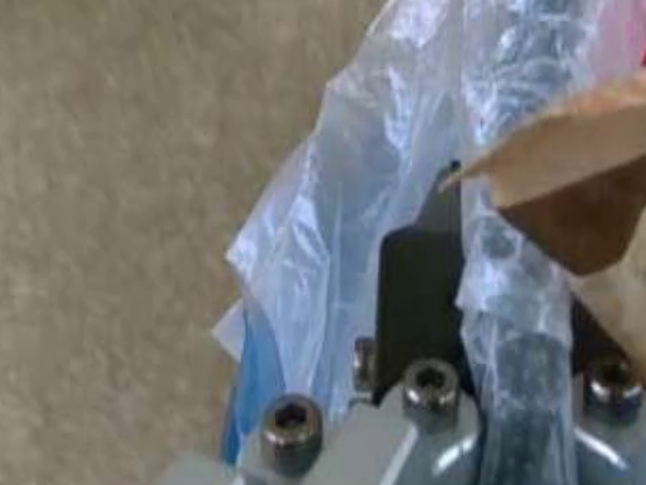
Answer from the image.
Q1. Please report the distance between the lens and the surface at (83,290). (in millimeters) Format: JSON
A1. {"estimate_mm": 374}

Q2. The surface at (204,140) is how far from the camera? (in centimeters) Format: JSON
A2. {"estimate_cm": 39.7}

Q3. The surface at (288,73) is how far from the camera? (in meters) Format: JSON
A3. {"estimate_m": 0.410}

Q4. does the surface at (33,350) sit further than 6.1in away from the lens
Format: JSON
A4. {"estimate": true}

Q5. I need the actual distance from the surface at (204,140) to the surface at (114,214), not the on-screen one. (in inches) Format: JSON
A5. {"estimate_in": 2.2}

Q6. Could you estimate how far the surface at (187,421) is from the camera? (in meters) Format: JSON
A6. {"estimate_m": 0.357}

